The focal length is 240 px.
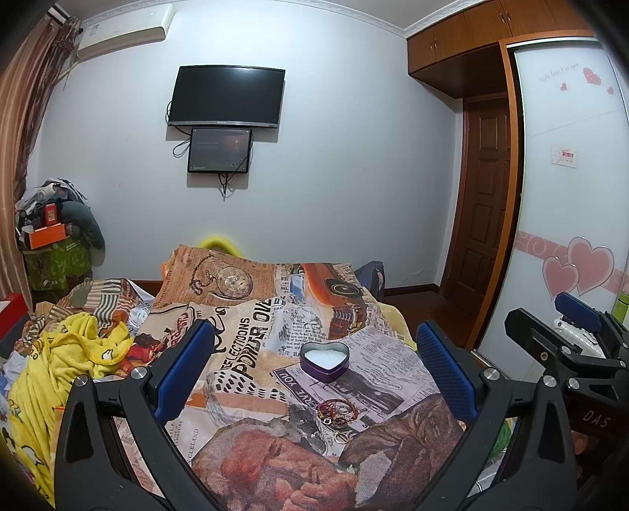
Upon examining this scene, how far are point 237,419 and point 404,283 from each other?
2140mm

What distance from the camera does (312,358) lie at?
1.499 ft

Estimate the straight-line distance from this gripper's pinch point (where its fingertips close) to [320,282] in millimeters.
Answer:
835

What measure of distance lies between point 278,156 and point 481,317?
1612 mm

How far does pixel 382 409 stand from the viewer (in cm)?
32.1

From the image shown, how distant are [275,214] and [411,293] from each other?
1514 millimetres

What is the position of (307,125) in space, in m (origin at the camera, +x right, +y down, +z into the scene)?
(-0.055, -0.872, 1.488)

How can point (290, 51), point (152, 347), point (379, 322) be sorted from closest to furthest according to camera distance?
point (152, 347)
point (379, 322)
point (290, 51)

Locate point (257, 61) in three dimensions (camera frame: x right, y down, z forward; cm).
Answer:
(-39.4, -131.7, 123.3)

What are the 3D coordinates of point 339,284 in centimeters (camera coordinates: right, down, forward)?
(9.7, 12.5, 95.9)

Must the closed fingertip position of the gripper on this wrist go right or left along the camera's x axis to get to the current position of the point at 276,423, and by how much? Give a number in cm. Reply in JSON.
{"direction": "left", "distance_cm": 5.2}

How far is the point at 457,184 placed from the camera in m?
1.961

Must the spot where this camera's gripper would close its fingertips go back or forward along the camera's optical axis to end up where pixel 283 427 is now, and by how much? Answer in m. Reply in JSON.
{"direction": "forward", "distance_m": 0.133}

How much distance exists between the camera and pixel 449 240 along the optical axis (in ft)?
6.918

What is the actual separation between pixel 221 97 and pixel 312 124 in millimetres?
645

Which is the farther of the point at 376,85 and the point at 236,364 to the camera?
the point at 376,85

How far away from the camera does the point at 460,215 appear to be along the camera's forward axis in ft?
6.430

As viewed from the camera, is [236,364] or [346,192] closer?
[236,364]

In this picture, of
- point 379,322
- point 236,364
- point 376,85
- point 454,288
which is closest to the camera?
point 236,364

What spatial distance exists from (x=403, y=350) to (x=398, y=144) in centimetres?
171.9

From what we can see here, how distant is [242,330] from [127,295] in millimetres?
725

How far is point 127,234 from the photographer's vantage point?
1.299 meters

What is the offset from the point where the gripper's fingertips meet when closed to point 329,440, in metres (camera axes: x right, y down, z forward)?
(0.020, 0.222, 0.128)

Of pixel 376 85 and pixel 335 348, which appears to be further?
pixel 376 85

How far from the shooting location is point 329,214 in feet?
5.690

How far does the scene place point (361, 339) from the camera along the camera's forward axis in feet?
1.812

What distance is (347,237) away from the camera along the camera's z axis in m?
1.833
